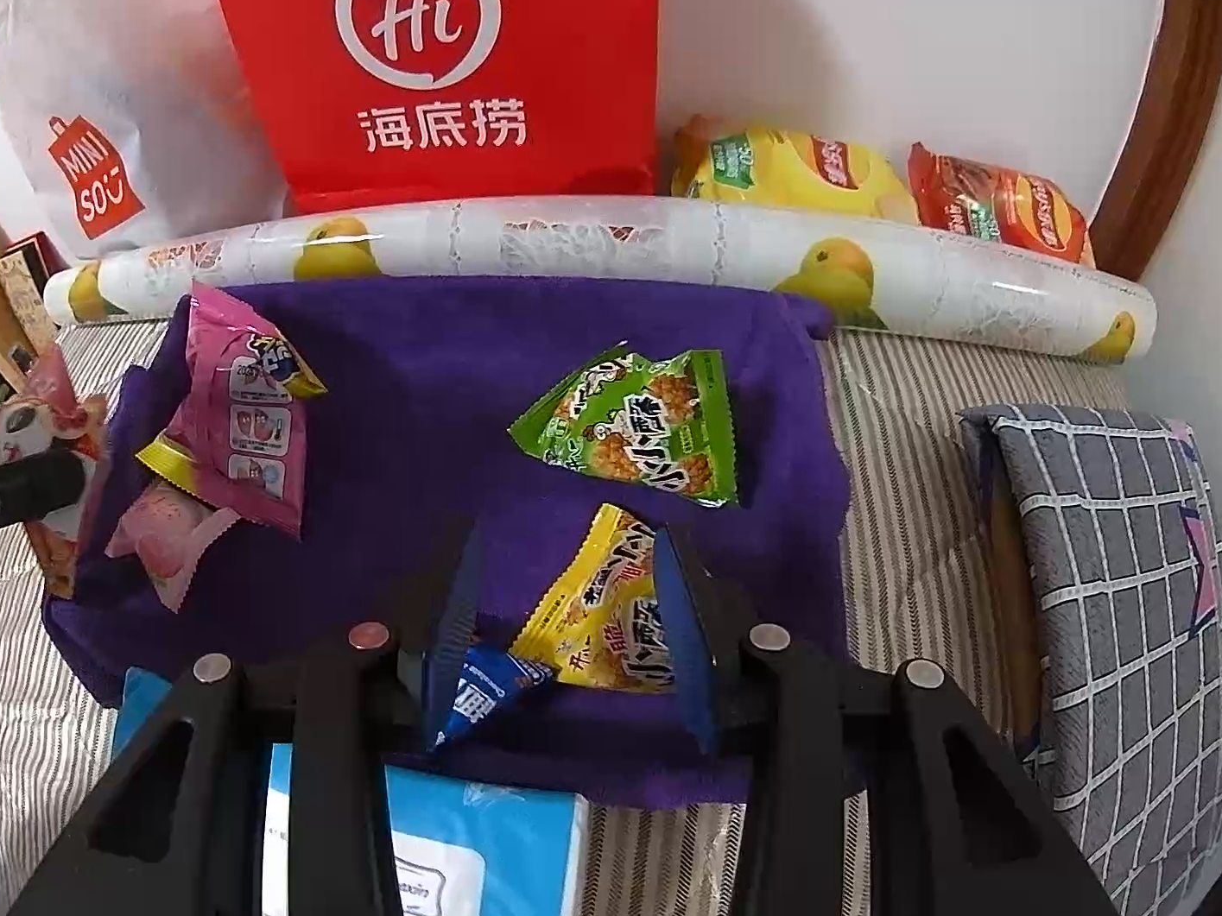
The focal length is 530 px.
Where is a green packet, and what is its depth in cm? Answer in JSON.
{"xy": [637, 426], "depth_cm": 18.7}
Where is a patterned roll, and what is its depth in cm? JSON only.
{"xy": [603, 245], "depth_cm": 23.4}
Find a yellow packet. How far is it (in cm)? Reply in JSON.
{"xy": [611, 616], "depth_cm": 14.9}
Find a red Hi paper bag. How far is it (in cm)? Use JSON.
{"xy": [456, 29], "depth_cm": 19.8}
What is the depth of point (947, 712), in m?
0.052
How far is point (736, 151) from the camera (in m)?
0.284
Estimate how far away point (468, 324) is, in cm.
25.2
